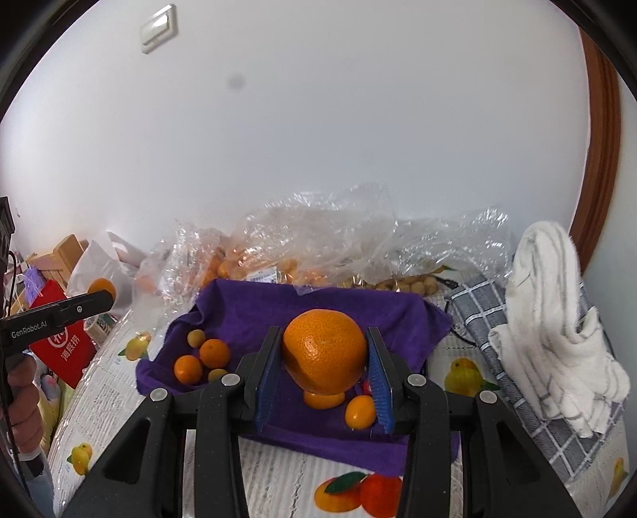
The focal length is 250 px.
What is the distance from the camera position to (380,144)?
32.0cm

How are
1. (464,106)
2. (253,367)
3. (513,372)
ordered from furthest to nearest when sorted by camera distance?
1. (464,106)
2. (513,372)
3. (253,367)

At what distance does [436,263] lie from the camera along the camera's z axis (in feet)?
0.957

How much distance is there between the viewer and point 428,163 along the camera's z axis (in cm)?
32.3

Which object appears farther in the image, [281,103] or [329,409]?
[281,103]

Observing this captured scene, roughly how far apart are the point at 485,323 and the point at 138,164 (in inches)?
27.15

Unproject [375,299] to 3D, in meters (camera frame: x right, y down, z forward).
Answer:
(0.069, 0.038, 0.322)

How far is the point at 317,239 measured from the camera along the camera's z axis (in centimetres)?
37.9

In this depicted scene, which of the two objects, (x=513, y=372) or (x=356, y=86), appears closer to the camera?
(x=513, y=372)

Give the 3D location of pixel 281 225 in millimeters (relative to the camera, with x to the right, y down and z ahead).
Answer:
(-69, -73, 390)

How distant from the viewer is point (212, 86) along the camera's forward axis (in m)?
0.283

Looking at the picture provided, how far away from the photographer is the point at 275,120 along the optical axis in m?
0.317

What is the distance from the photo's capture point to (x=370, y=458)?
166mm

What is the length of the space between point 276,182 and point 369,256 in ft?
0.640

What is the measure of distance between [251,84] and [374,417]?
459 mm

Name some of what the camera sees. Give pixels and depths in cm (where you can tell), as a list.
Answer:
- large dimpled orange (325,351): 9.8 cm
- white towel (557,319)

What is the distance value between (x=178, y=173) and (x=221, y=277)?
0.228 m

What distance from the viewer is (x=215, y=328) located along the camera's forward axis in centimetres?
34.0
